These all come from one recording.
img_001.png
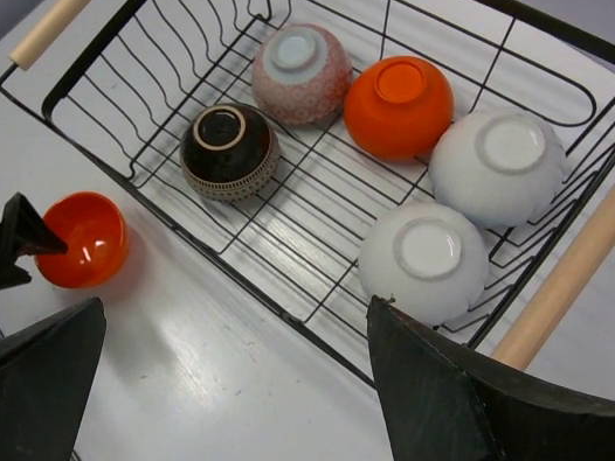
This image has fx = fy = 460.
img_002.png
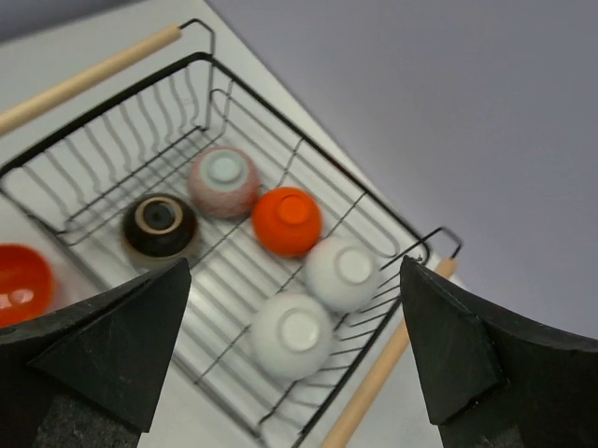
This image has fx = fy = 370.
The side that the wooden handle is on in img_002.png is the left.
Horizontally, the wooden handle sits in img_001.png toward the right.
